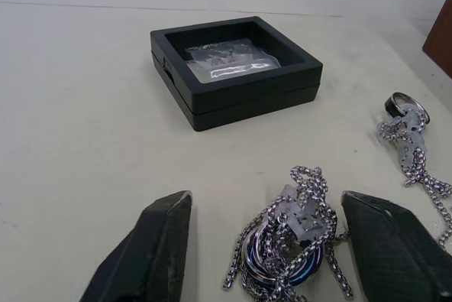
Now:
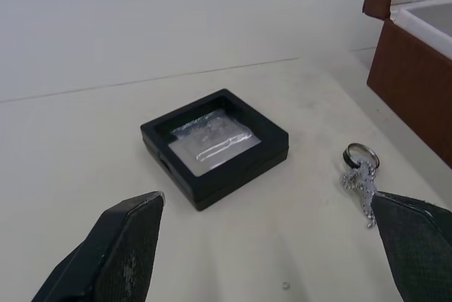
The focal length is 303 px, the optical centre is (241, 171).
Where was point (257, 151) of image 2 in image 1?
[281, 74]
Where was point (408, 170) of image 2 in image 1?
out of view
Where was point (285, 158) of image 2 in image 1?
[312, 99]
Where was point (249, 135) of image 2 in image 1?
[274, 64]
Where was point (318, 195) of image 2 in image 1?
[346, 141]
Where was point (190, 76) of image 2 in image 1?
[222, 12]
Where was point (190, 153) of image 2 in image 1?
[202, 68]
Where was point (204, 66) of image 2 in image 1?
[239, 7]
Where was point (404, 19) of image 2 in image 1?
out of view
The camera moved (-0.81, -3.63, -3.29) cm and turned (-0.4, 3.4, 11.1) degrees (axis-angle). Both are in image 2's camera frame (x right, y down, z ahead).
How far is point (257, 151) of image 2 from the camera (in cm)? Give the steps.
Match in image 1: (281, 74)
Lens distortion: small
Without the rotation = (281, 74) rotated by (0.4, -3.4, -11.1) degrees = (243, 68)
Shift in y = 68 - 151 = -83 px
Pixels from centre = 68 - 171 = -103 px
Depth = (focal length * move down - pixels from centre * move ahead) / shift = (303 * (-3.63) - (-103) * (-3.29)) / (-83) = (-1099.89 - 338.87) / (-83) = -1438.76 / (-83) = 17.3 cm
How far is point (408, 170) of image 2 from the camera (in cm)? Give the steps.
Match in image 1: out of view, so can't triangulate
Estimated depth ≈ 18.1 cm
